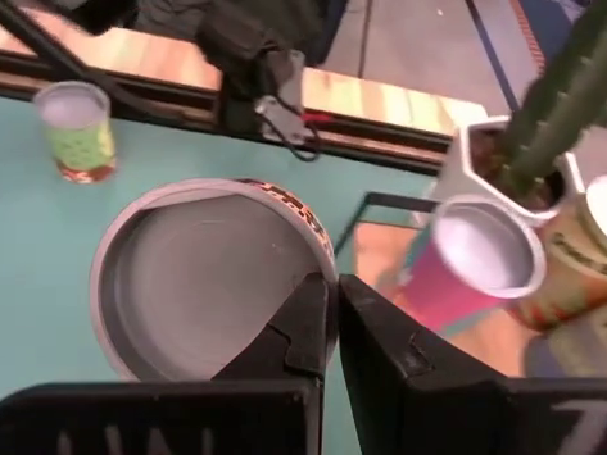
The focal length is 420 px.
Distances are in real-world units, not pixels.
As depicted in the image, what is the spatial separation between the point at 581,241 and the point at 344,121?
37.9cm

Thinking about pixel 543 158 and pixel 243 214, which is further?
pixel 543 158

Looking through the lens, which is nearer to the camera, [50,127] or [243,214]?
[243,214]

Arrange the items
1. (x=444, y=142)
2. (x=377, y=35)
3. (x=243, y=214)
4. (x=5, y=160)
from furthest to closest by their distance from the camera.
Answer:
(x=377, y=35)
(x=444, y=142)
(x=5, y=160)
(x=243, y=214)

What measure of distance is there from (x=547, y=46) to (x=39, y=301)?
3.414 metres

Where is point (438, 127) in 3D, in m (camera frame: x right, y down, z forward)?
(0.206, -0.154, 0.642)

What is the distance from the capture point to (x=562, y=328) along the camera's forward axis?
26.9cm

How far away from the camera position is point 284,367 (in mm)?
62

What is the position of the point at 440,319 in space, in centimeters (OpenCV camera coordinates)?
(7.8, 5.3, 23.9)

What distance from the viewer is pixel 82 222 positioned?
421mm

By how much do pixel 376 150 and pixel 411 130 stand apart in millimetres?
74

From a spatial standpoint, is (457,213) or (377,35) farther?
(377,35)

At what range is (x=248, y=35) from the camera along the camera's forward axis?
16.11 inches

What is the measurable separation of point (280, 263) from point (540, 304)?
23.9 cm

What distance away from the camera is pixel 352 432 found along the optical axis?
14.70 inches

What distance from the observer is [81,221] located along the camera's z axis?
0.421 m

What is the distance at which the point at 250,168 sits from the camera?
20.00 inches

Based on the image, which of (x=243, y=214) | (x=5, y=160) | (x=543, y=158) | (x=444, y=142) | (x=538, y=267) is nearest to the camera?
(x=243, y=214)

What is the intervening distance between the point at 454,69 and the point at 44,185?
2451mm

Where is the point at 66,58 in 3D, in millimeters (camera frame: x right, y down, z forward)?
(-248, -177, 431)

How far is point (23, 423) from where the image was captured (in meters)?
0.037

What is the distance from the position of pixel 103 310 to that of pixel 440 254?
0.531 ft

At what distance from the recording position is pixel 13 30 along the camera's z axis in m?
0.400
